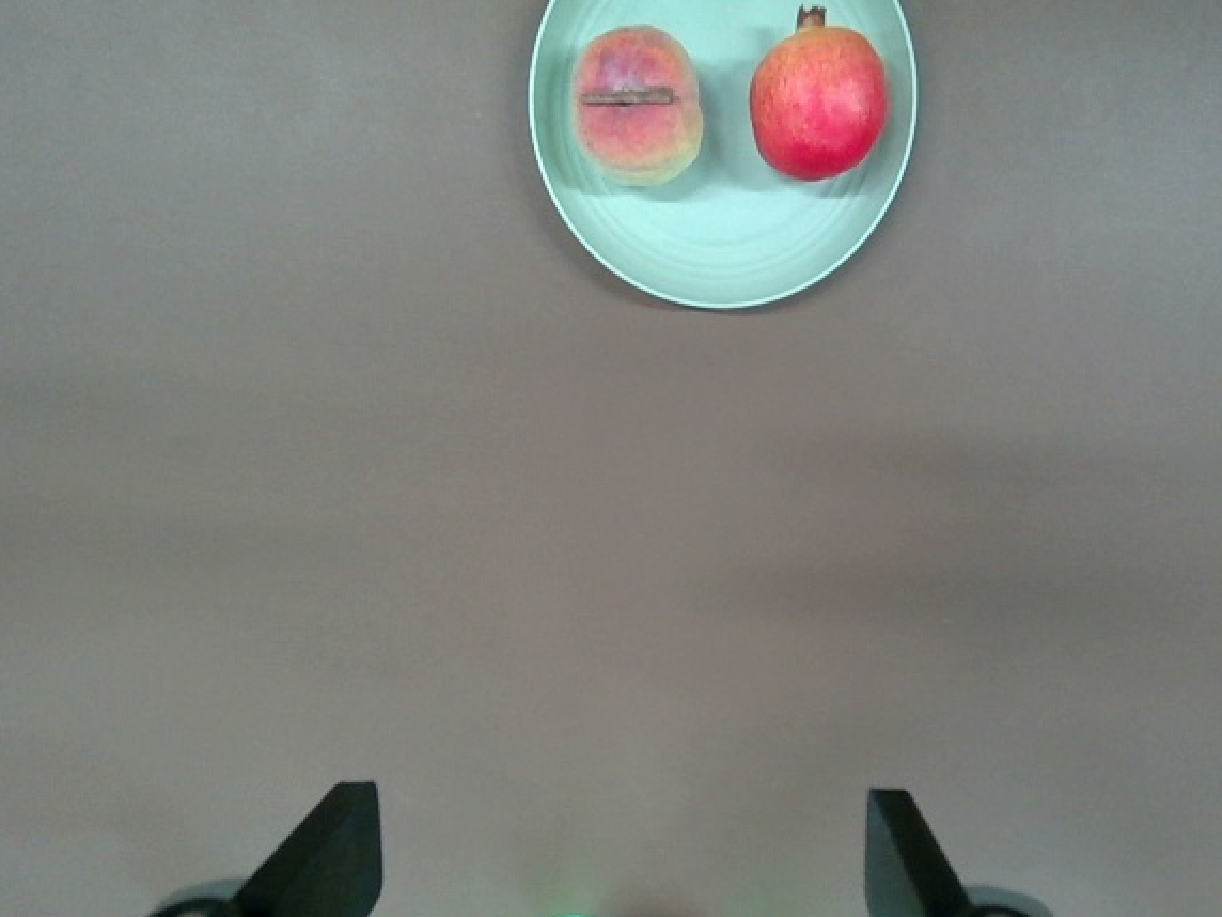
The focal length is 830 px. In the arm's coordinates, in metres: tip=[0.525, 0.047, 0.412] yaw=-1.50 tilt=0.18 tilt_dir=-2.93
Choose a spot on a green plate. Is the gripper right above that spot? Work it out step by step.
Green plate: at (729, 236)
Spot straight below the gripper: (646, 416)
Error right in the picture ≈ 0.055 m
Error up in the picture ≈ 0.115 m
Picture right, in the arm's axes = (cos(yaw), sin(yaw)) = (cos(-1.50), sin(-1.50)) = (0.071, -0.997)
Picture up, in the arm's axes = (-sin(yaw), cos(yaw)) = (0.997, 0.071)
Move = error right * picture right + error up * picture up = 0.055 * (0.071, -0.997) + 0.115 * (0.997, 0.071) = (0.119, -0.047) m
Target = tip + move = (0.525, 0.047) + (0.119, -0.047) = (0.644, 0.000) m
Distance to move = sqrt(0.119^2 + (-0.047)^2) = 0.128 m
Lined up (within 0.02 m)? 0.128 >= 0.02, so no
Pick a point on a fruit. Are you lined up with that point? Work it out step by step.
Fruit: at (819, 86)
Spot straight below the gripper: (646, 416)
Error right in the picture ≈ 0.097 m
Error up in the picture ≈ 0.190 m
Picture right, in the arm's axes = (cos(yaw), sin(yaw)) = (cos(-1.50), sin(-1.50)) = (0.071, -0.997)
Picture up, in the arm's axes = (-sin(yaw), cos(yaw)) = (0.997, 0.071)
Move = error right * picture right + error up * picture up = 0.097 * (0.071, -0.997) + 0.190 * (0.997, 0.071) = (0.196, -0.083) m
Target = tip + move = (0.525, 0.047) + (0.196, -0.083) = (0.721, -0.036) m
Distance to move = sqrt(0.196^2 + (-0.083)^2) = 0.213 m
Lined up (within 0.02 m)? 0.213 >= 0.02, so no
